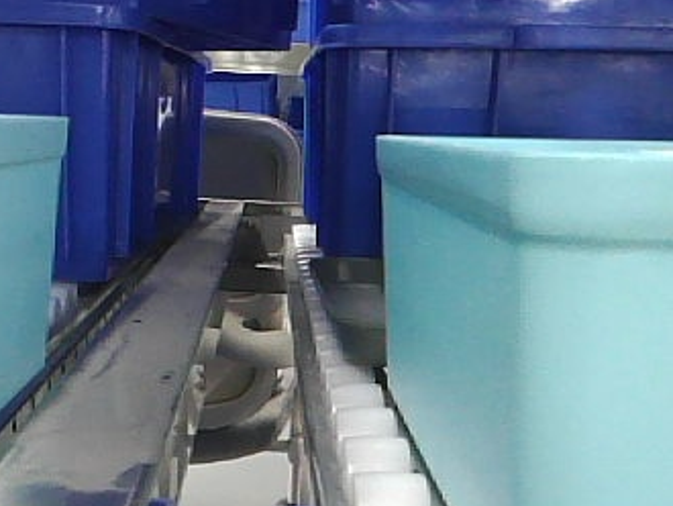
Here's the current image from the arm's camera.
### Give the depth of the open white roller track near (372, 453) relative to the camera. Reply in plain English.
It's about 37.1 centimeters away.

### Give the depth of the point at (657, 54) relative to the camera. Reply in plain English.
It's about 64.9 centimeters away.

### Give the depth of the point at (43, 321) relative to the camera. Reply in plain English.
It's about 45.4 centimeters away.

